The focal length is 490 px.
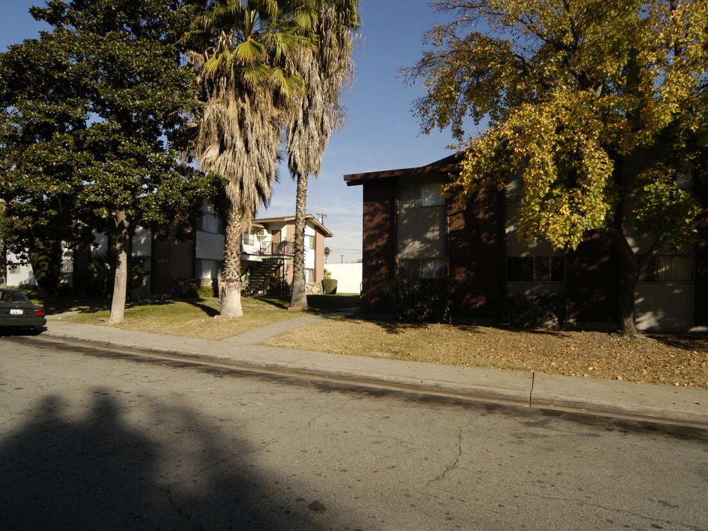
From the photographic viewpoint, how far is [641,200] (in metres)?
12.2

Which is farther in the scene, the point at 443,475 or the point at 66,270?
the point at 66,270

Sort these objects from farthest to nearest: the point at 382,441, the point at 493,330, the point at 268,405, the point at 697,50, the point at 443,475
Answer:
the point at 493,330, the point at 697,50, the point at 268,405, the point at 382,441, the point at 443,475

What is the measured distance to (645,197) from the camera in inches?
469

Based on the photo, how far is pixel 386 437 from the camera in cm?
579

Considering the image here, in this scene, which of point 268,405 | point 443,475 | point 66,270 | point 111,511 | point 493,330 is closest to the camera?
point 111,511

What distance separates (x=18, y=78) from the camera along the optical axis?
16045 millimetres

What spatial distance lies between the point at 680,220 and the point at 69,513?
521 inches

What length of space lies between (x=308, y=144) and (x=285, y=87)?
163 inches

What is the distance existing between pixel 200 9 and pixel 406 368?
1425 centimetres

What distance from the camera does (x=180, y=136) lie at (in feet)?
57.6

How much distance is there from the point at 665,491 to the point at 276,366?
7695 millimetres

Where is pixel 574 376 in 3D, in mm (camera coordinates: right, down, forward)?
(4438, 2232, 9798)

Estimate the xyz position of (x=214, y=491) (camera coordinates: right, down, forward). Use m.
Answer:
(-1.18, 1.91, 4.15)

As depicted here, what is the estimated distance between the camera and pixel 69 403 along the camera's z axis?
687cm

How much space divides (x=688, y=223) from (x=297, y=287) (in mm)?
14410

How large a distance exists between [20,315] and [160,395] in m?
9.82

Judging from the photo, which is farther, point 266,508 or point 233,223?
point 233,223

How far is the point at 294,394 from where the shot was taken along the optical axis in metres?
8.04

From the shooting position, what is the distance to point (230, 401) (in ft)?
24.0

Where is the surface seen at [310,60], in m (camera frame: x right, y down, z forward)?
(-1.75, -8.22, 19.64)

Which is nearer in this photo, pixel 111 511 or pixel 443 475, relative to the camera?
pixel 111 511

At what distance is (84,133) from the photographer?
15.6 meters
